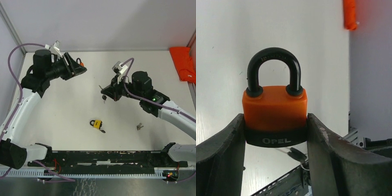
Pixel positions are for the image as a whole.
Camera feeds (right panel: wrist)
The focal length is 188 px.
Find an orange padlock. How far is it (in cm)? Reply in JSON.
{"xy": [275, 109], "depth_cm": 11.8}
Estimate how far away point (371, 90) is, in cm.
79.8
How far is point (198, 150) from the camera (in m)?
0.079
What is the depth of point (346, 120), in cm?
79.0
